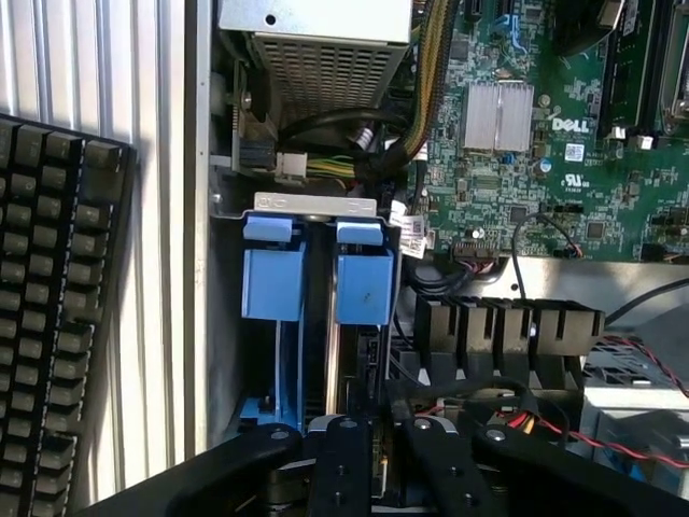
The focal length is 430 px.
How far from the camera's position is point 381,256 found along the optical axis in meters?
0.16

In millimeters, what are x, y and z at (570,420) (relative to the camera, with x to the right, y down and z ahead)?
(126, 88, 234)

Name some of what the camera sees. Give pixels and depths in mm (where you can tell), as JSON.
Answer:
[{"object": "blue drive cage", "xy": [270, 283], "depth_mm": 158}, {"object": "disk", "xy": [360, 322], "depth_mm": 162}, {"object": "red wires", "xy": [614, 446]}]

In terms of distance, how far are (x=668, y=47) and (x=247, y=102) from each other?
296 mm

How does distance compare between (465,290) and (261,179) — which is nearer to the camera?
(261,179)

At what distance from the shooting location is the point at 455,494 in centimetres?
7.8

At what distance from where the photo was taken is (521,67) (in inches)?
11.21

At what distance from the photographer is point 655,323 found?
275 millimetres

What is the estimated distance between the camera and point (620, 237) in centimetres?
30.6

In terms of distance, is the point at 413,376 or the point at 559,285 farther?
the point at 559,285

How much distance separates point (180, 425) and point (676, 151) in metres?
0.43

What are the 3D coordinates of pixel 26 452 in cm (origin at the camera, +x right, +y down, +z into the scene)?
(-22.3, 13.3, 29.4)

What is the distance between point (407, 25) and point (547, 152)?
7.76 inches

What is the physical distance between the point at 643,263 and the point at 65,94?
0.43 m

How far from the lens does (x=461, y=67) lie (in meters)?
0.28

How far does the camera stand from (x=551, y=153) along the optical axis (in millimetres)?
294

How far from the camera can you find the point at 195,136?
136 millimetres

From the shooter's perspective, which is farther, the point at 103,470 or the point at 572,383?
the point at 103,470
